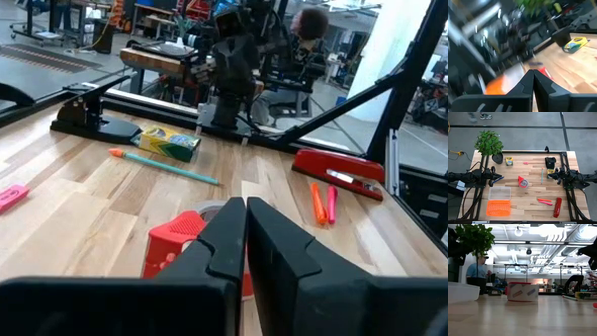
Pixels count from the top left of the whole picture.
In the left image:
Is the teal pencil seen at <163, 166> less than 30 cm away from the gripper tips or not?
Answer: no
